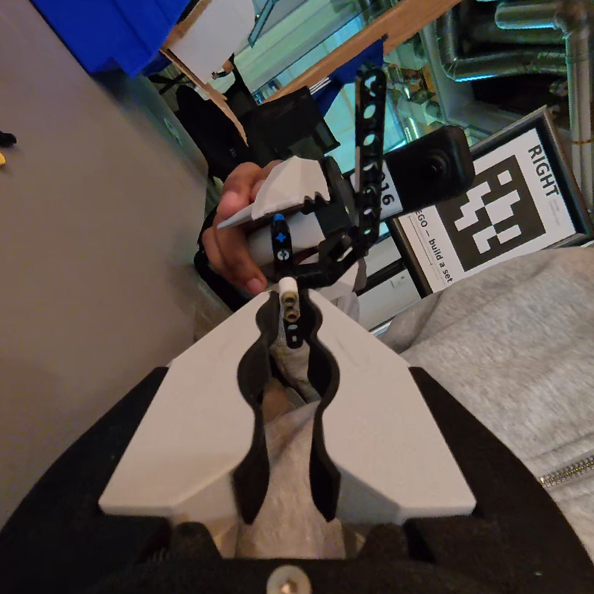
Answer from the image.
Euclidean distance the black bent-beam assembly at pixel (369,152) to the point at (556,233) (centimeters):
72.6
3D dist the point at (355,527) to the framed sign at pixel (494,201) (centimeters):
75.4
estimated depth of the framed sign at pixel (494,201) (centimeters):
70.6
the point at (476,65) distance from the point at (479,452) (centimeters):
412.4
